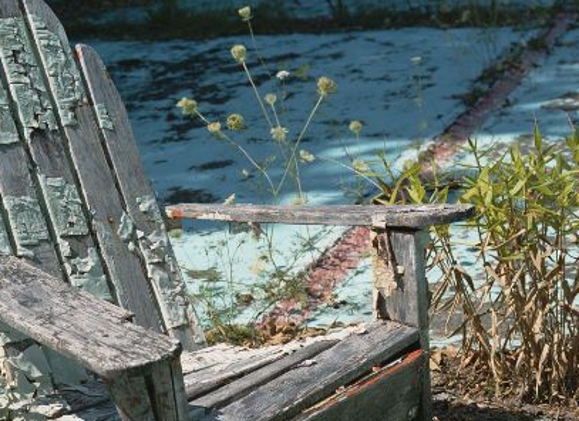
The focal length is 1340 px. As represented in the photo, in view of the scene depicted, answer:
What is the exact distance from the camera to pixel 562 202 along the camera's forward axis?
3372mm

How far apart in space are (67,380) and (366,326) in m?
0.70

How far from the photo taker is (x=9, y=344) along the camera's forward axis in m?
2.92

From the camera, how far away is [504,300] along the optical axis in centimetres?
343

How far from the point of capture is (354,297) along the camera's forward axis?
168 inches

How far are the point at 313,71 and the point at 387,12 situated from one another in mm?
1696

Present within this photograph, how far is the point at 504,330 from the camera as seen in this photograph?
3908 millimetres

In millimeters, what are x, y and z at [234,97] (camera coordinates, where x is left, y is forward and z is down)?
(279, 6740, -569)

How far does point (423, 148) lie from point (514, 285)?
2295 mm

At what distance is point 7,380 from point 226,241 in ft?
6.52

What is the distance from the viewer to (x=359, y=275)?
4501 mm

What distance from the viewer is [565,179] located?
3420 millimetres

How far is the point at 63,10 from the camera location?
981 cm

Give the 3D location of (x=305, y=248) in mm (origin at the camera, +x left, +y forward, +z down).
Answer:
(-50, 4403, 123)

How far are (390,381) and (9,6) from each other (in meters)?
1.42

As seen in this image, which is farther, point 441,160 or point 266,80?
point 266,80

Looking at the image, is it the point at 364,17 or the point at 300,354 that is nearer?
the point at 300,354

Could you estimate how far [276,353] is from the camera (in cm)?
304

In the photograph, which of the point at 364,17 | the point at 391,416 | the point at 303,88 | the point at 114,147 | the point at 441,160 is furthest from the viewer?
the point at 364,17

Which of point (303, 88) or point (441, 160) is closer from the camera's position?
point (441, 160)

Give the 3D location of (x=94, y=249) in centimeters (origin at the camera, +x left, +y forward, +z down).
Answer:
(49, 335, 10)

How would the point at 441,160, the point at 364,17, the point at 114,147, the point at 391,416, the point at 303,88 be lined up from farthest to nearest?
the point at 364,17 → the point at 303,88 → the point at 441,160 → the point at 114,147 → the point at 391,416

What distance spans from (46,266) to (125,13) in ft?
21.6
